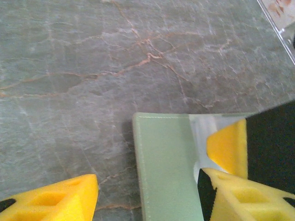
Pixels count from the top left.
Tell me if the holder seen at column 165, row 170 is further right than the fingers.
Yes.
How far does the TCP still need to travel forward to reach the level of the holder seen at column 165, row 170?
In the pointing direction, the distance still to close between the jaws and the holder seen at column 165, row 170 is 4.6cm.
